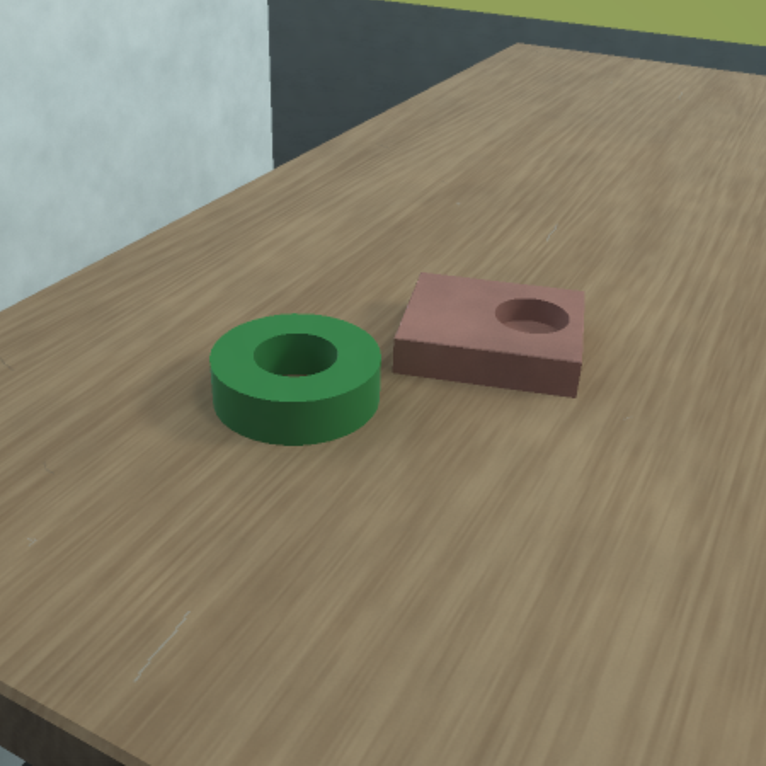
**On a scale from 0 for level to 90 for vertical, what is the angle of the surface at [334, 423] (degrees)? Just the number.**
90

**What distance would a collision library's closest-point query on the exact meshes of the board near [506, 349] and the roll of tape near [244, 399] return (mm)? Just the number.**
9

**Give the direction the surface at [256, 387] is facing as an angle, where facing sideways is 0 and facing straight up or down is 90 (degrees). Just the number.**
89

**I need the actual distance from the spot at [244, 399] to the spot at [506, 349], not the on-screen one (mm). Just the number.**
105

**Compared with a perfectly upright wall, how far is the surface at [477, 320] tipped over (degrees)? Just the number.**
90

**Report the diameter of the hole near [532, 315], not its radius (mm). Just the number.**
31

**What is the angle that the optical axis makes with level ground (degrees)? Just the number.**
33

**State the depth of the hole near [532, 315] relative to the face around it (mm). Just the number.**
11

